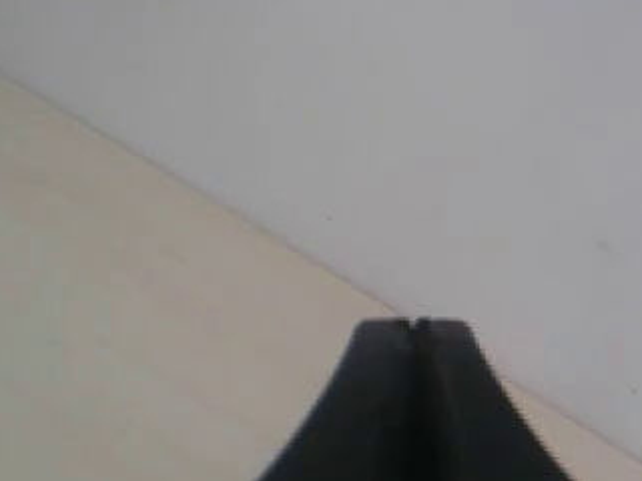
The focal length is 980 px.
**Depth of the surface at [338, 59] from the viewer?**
Around 63.0cm.

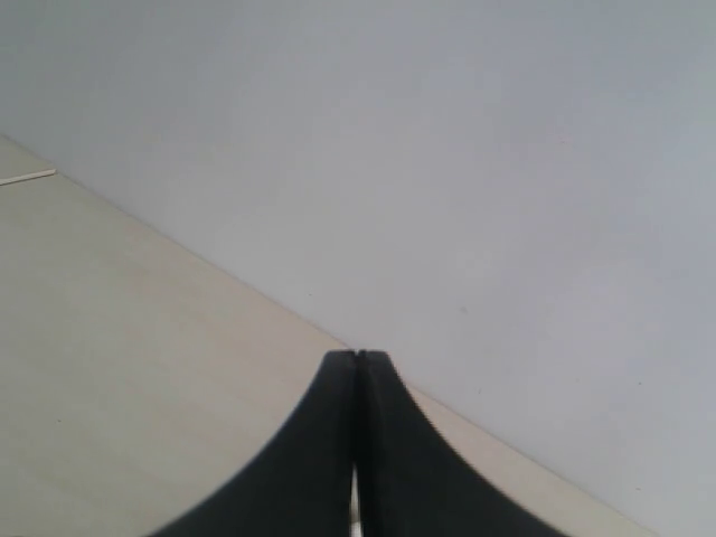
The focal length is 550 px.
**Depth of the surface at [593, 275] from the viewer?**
Around 60.9cm.

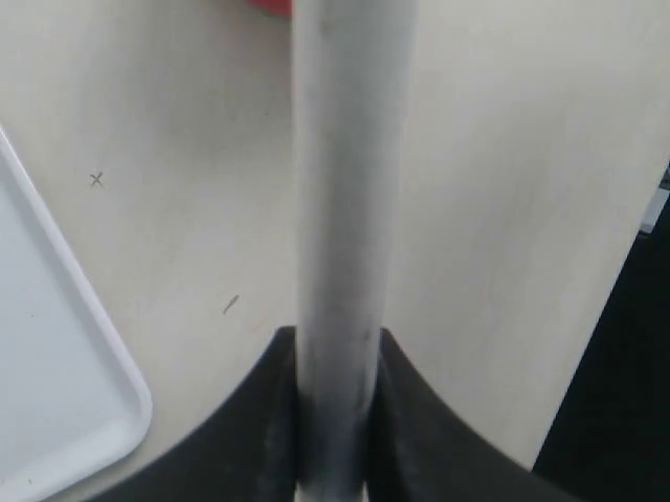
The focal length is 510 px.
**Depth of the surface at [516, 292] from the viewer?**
Around 32.1cm.

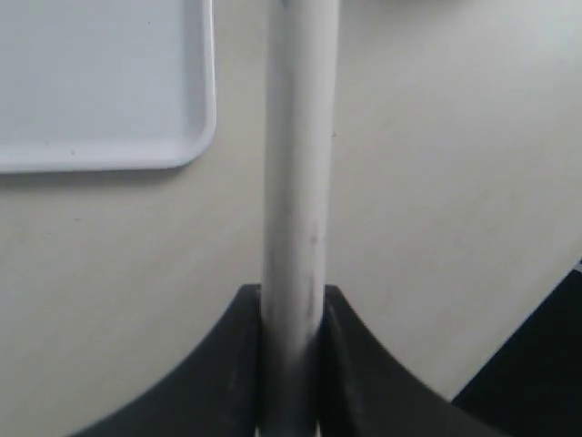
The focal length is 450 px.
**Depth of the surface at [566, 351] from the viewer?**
Around 31.3cm.

